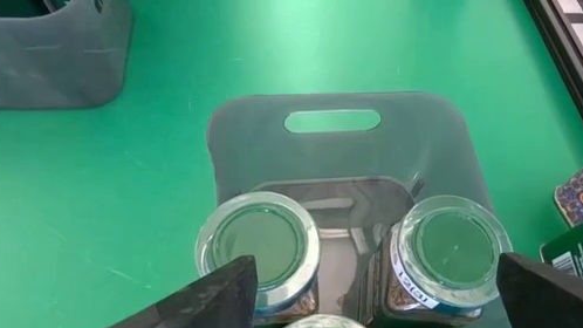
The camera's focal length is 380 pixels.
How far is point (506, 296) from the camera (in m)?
0.094
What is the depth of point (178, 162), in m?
0.276
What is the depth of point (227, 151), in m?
0.205
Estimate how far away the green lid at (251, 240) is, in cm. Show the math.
Real size ≈ 4.5 cm
Edges: (212, 214), (313, 281)
Size in the image = √((313 - 212)² + (281 - 214)²) = 121 px
Distance = focal length · real size / size in the image = 380 · 4.5 / 121 = 14.1 cm
